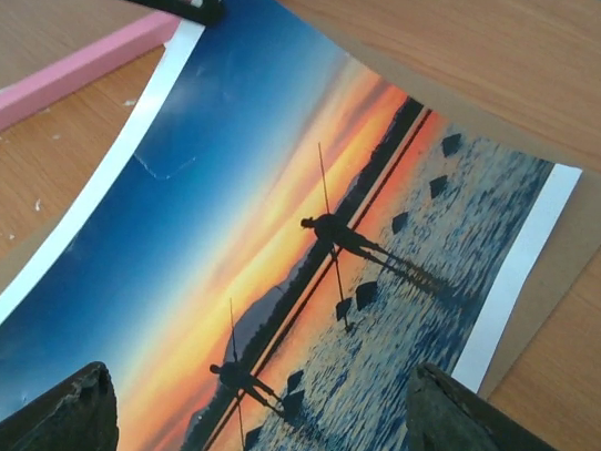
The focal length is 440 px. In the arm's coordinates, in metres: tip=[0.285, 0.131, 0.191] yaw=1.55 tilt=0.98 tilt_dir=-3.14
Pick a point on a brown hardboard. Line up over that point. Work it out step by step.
Brown hardboard: pixel (580, 233)
Where the gripper would land: (275, 432)
Offset right in the picture ≈ 0.214 m
Offset up in the picture ≈ 0.121 m
Picture right, in the arm's axes = (cos(yaw), sin(yaw)) = (cos(1.55), sin(1.55)) = (0.021, 1.000)
Picture up, in the arm's axes = (-sin(yaw), cos(yaw)) = (-1.000, 0.021)
Move = offset right × picture right + offset up × picture up = 0.214 × (0.021, 1.000) + 0.121 × (-1.000, 0.021) = (-0.117, 0.217) m
Target = tip + move = (0.285, 0.131) + (-0.117, 0.217) = (0.168, 0.348) m
Length of the move = √((-0.117)² + 0.217²) = 0.247 m
Lined up already (within 0.02 m)? 0.247 ≥ 0.02, so no
